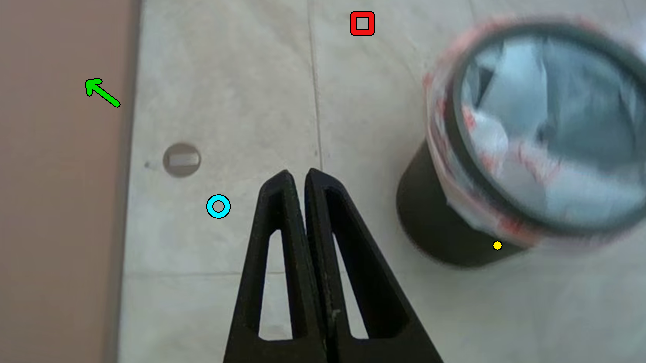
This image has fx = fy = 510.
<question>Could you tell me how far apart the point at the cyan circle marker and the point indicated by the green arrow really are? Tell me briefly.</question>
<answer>About 25.6 centimetres.</answer>
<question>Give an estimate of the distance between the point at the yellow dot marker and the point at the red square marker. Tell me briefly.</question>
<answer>51.2 centimetres</answer>
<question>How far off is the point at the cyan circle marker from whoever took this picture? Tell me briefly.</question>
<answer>Close to 75.5 centimetres.</answer>
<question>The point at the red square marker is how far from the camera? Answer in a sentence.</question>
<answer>The camera is 97.4 centimetres from the point at the red square marker.</answer>
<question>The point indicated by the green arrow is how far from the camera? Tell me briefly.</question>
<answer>Depth: 62.5 centimetres.</answer>
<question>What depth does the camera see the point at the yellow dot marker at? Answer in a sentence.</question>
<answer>It's about 65.9 centimetres away.</answer>
